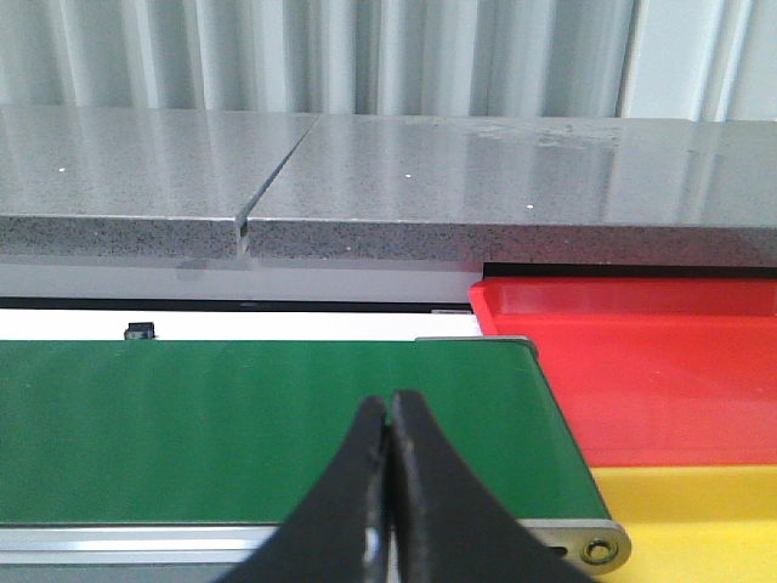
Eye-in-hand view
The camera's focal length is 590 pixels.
[request] Where is the green belt at [243, 424] left-right relative to the gripper fingers, and how far, in inches? A rough figure will do. Write numbers in words.
[reply] Three inches left.
[request] how much do we translate the arm in the plane at right angles to the fingers to target the yellow tray at [693, 516]
Use inches. A rough figure will do. Write numbers in words.
[reply] Six inches right, then six inches down.
[request] Where does the red tray at [644, 364] sit laterally compared with the fingertips, in inches? A rough figure will do. Write numbers in words.
[reply] Eight inches right.
[request] What's the forward offset of the yellow tray at [693, 516] from the fingertips along the tool axis, in inches? A rough figure will do. Write numbers in words.
[reply] Six inches.
[request] How far is the red tray at [644, 364] from me, looking through this camera, in inches? A rough figure will do. Write numbers in words.
[reply] Nineteen inches.
[request] how far in front of the tool tip is the green belt at [243, 424], along the approach
Use inches. A rough figure will do. Write numbers in words.
[reply] Six inches.
